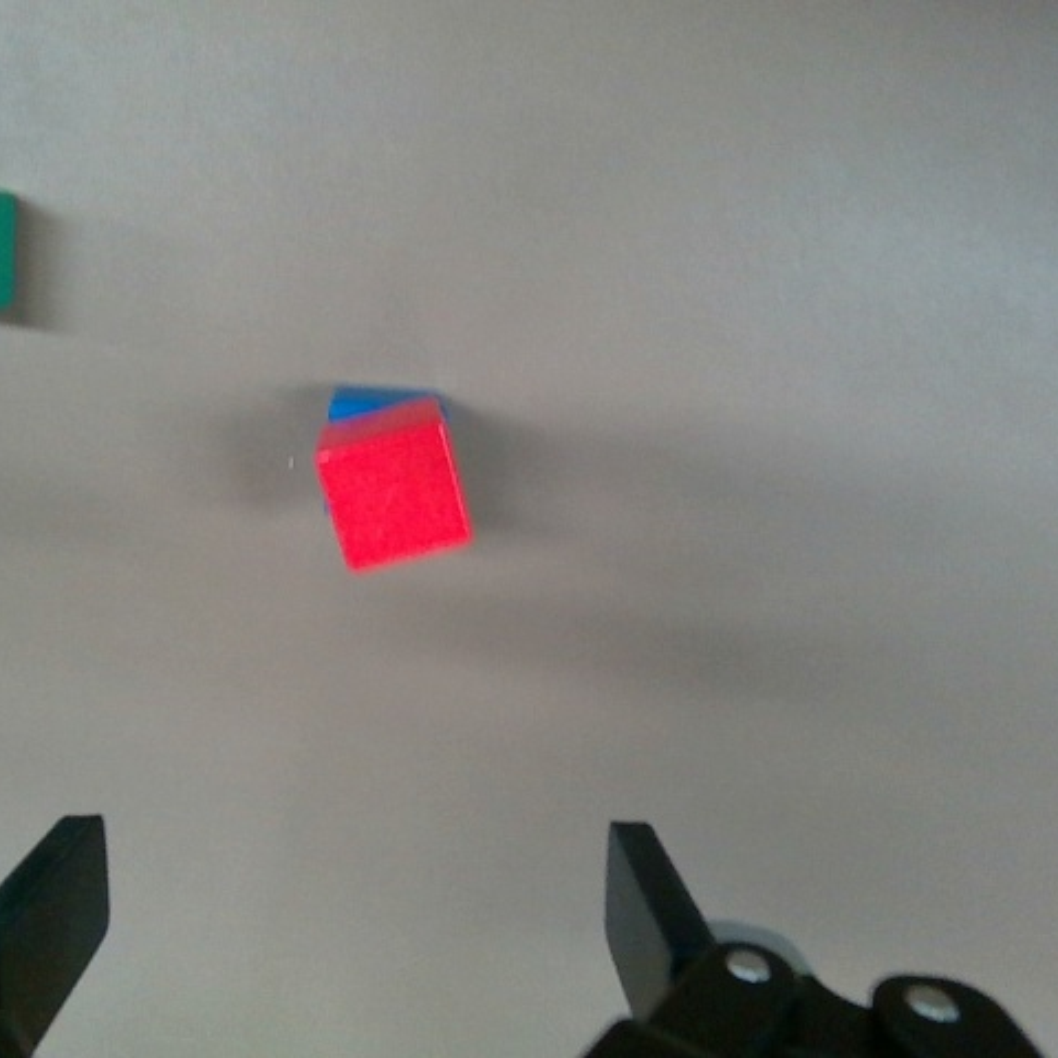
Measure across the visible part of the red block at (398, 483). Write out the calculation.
True size ≈ 5.0 cm
Endpoints: (327, 502), (457, 468)
Size in the image = √((457 - 327)² + (502 - 468)²) = 134 px
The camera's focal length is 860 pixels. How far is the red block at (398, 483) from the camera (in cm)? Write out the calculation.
Distance = focal length × true size / size in the image = 860 × 5.0 / 134 = 32.1 cm
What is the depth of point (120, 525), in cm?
41.6
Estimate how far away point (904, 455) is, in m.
0.417
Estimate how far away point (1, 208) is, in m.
0.356
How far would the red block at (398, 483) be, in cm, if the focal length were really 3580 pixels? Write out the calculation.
Distance = focal length × true size / size in the image = 3580 × 5.0 / 134 = 133.6 cm
